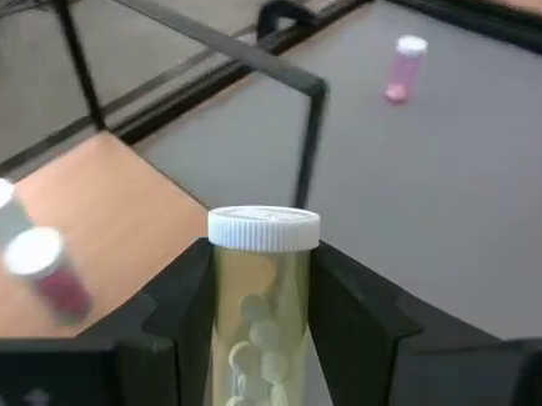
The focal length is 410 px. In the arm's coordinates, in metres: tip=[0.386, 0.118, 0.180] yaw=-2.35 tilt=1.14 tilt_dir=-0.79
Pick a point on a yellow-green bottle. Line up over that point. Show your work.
Yellow-green bottle: at (261, 300)
Going straight down, the gripper lands at: (259, 256)
Gap right in the picture ≈ -0.002 m
Gap up in the picture ≈ -0.018 m
Picture right, in the arm's axes = (cos(yaw), sin(yaw)) = (cos(-2.35), sin(-2.35)) = (-0.703, -0.711)
Picture up, in the arm's axes = (-sin(yaw), cos(yaw)) = (0.711, -0.703)
Move = gap right × picture right + gap up × picture up = -0.002 × (-0.703, -0.711) + (-0.018) × (0.711, -0.703) = (-0.011, 0.014) m
New position = tip + move = (0.386, 0.118) + (-0.011, 0.014) = (0.375, 0.132) m
Distance to move = √((-0.011)² + 0.014²) = 0.018 m
Lined up before moving (within 0.02 m)? 0.018 < 0.02, so yes
